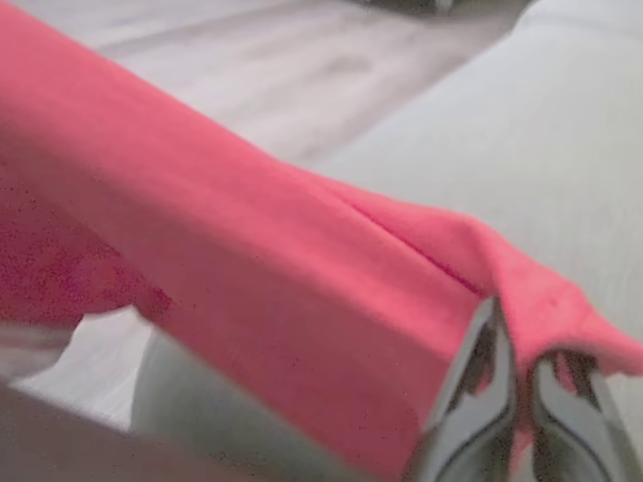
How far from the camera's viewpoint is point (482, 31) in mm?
2409

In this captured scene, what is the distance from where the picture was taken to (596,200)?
529 millimetres

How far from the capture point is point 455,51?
2.15 m

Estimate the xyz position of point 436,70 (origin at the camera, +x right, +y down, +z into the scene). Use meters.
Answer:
(0.343, -0.523, 1.961)

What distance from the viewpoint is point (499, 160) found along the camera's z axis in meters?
0.59

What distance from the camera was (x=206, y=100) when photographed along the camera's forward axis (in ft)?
5.12

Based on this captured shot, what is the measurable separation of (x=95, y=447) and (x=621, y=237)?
1.264 feet

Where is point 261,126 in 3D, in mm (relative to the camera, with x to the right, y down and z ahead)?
(-119, -244, 1473)

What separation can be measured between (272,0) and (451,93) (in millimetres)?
1719

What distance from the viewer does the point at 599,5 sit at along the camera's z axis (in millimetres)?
1442

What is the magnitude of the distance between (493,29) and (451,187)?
2.16 meters

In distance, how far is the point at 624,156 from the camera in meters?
0.62

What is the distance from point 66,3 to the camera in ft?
6.64

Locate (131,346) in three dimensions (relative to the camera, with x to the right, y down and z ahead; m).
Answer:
(-0.228, 0.134, 0.899)

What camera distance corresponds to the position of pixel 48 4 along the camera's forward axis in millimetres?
1998
